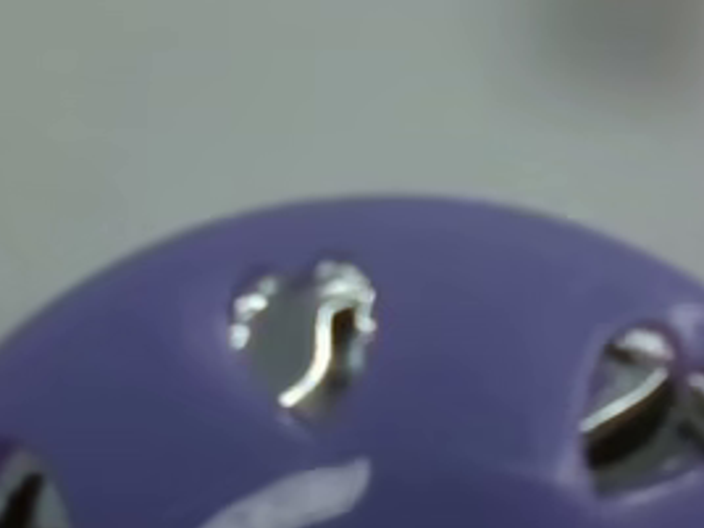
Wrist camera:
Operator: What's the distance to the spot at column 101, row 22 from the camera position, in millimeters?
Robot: Roughly 180mm.
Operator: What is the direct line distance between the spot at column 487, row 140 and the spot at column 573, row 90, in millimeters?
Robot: Around 11mm.
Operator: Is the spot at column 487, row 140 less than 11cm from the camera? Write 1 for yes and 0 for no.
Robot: 0
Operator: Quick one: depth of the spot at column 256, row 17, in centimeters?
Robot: 17.9cm, roughly.
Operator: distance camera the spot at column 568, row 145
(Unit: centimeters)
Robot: It's about 17.6cm away.
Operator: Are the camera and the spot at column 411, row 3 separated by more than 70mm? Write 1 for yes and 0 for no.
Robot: 1
